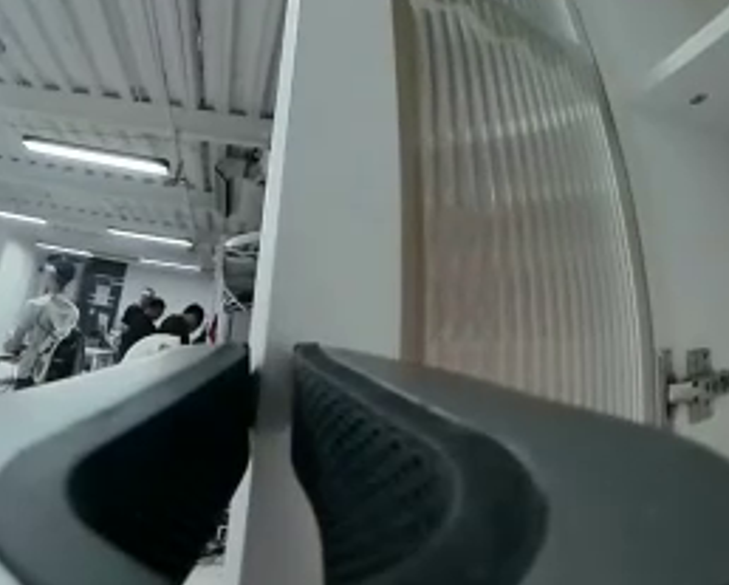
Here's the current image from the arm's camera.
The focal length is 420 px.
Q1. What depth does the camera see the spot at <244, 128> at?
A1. 2.839 metres.

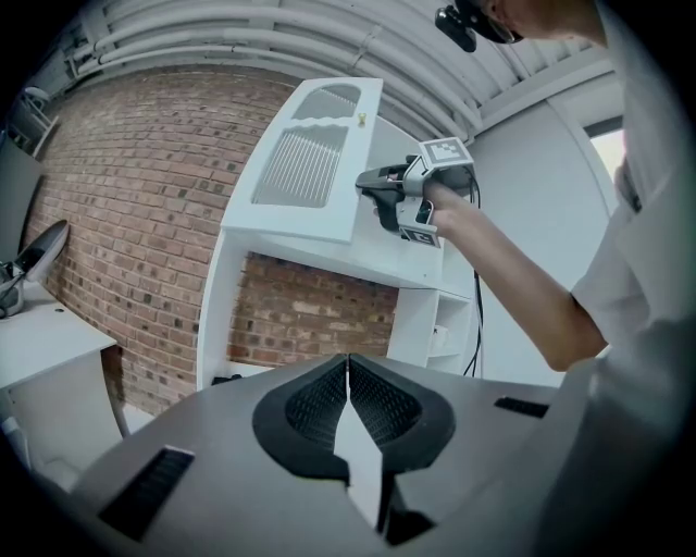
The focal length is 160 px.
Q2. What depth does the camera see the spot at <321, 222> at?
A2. 0.291 metres.

